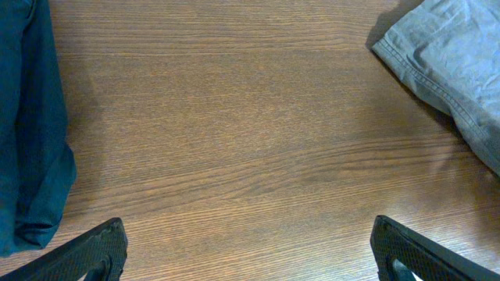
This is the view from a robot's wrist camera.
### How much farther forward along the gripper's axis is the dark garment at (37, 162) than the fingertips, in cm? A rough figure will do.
about 11 centimeters

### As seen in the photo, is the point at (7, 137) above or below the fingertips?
above

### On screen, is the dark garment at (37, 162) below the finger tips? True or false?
false

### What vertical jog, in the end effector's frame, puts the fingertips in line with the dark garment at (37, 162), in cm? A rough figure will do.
down 4 centimeters

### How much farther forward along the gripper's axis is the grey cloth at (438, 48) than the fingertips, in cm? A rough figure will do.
about 30 centimeters

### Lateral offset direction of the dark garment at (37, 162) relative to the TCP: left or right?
left

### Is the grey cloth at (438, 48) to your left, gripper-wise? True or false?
false

